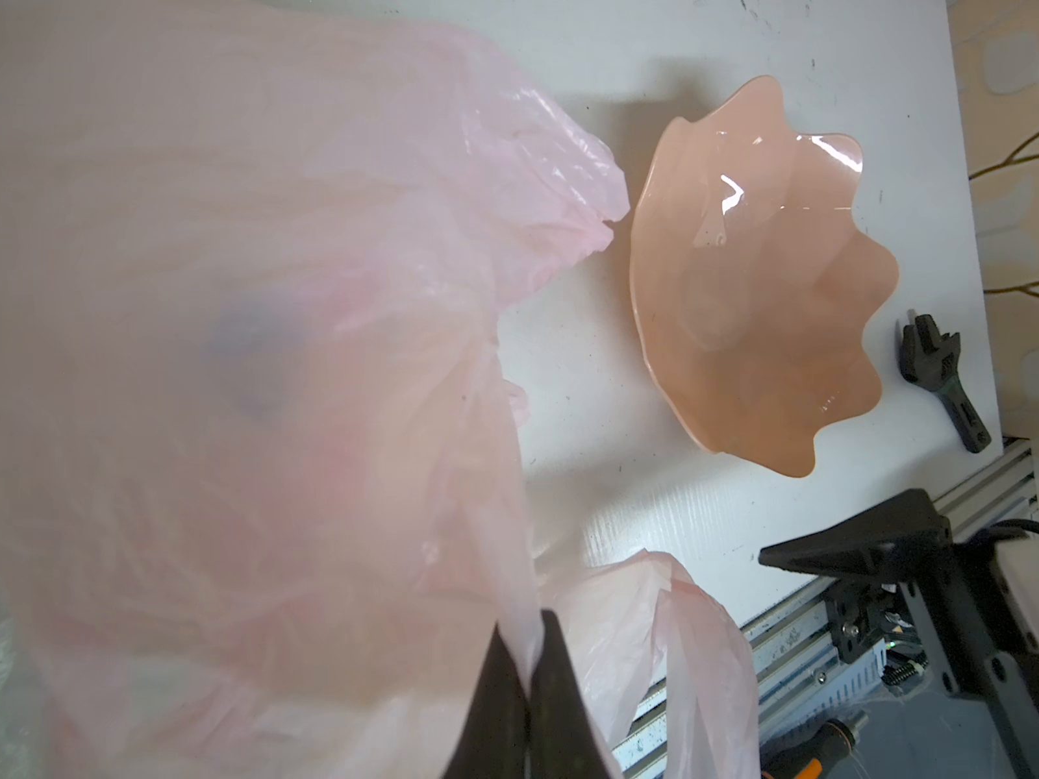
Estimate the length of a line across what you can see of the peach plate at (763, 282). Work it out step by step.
Physical size ≈ 23.3 cm
Edge pixels: (708, 115), (813, 446)
Size in the image = √((813 − 708)² + (446 − 115)²) = 347 px
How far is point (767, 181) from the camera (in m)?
0.345
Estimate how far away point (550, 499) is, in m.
0.303
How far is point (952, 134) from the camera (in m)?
0.488
